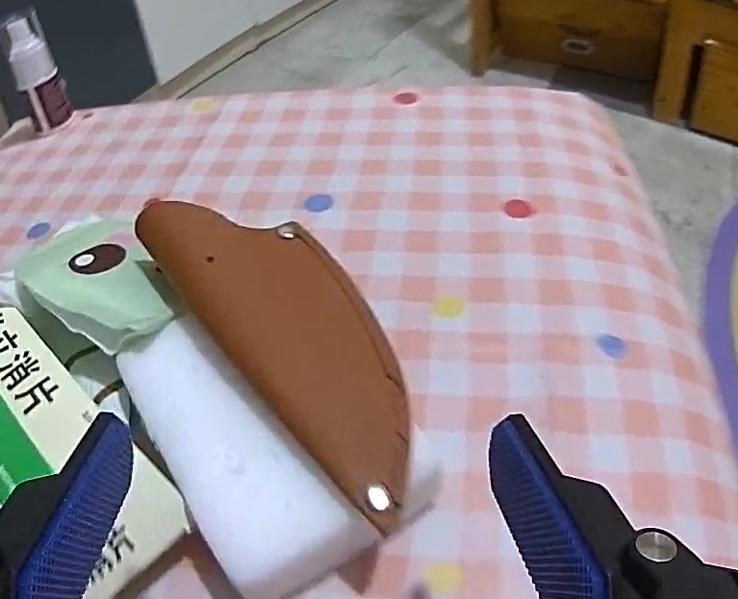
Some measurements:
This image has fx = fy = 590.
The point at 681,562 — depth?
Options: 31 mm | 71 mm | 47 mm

71 mm

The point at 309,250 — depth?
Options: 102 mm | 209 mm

209 mm

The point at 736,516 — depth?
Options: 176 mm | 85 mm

176 mm

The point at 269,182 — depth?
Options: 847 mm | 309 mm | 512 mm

309 mm

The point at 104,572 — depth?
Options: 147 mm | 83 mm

147 mm

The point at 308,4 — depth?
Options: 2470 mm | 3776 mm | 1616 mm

1616 mm

